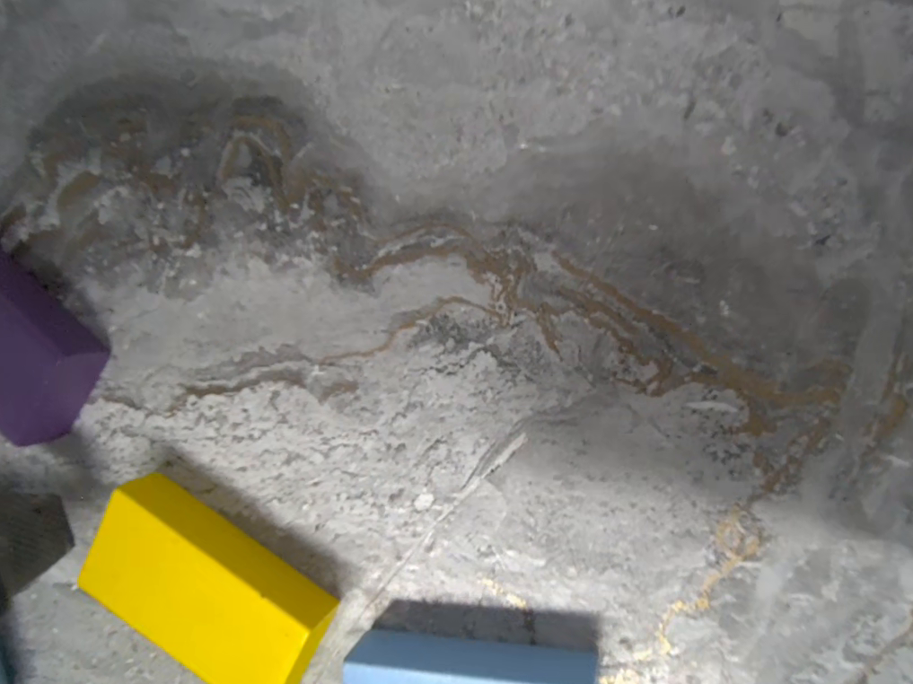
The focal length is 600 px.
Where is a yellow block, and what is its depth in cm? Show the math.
Location: (174, 567)
Edges: (104, 517), (306, 667)
Span in pixels = √((306 - 104)² + (667 - 517)²) = 252 px
True span ≈ 6.1 cm
Distance from the camera = focal length · true span / span in pixels = 600 · 6.1 / 252 = 14.5 cm
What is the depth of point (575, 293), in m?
0.136
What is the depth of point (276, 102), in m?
0.142
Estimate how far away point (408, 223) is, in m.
0.140
